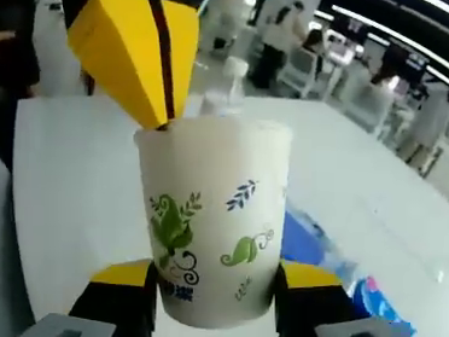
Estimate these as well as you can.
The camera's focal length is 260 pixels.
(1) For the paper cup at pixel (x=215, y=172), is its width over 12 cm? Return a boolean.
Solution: false
